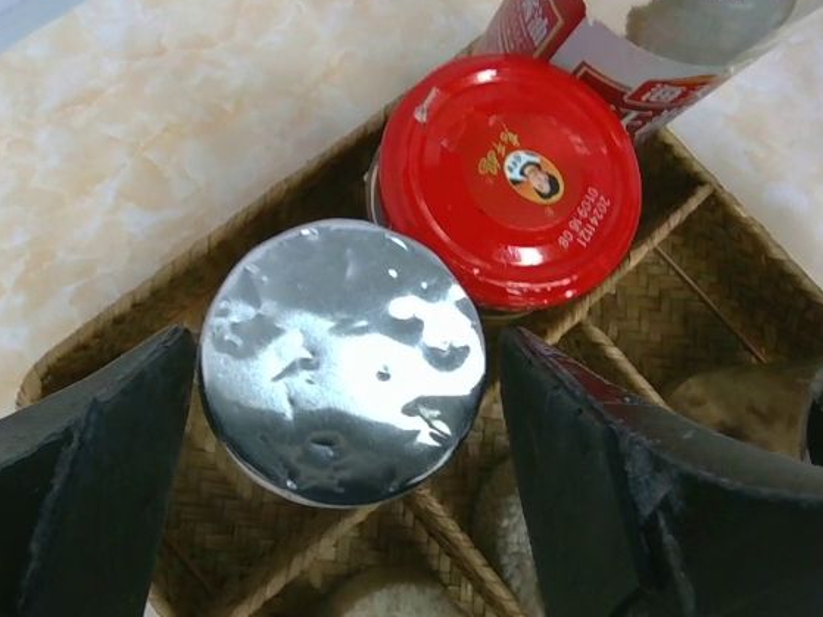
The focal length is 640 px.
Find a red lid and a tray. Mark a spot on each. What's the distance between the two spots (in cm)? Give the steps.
Red lid: pixel (508, 152), depth ≈ 15.4 cm
Tray: pixel (707, 304), depth ≈ 29.8 cm
Offset across the image ≈ 13.9 cm
Depth offset = 29.8 - 15.4 = 14.4 cm
Total distance = √(offset across the image² + depth offset²) = √(13.9² + 14.4²) = 20.0 cm
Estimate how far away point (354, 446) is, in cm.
12.1
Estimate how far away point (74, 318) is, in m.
0.268
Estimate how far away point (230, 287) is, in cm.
12.8
